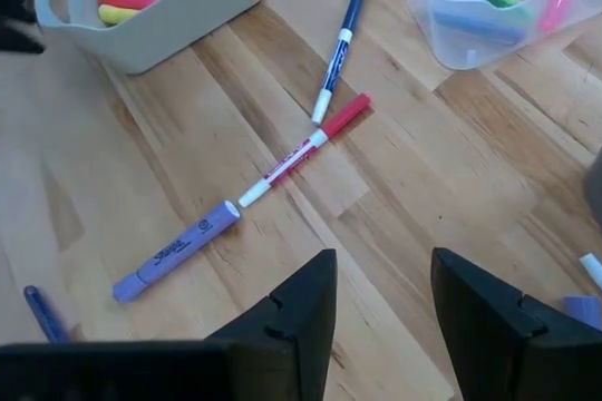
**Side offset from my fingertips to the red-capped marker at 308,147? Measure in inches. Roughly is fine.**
Left by 2 in

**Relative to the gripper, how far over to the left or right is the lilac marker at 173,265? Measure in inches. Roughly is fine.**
Left by 6 in

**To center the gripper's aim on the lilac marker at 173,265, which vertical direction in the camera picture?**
Down

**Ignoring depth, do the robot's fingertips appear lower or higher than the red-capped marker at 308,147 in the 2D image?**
Lower

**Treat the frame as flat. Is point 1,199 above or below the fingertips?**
Above

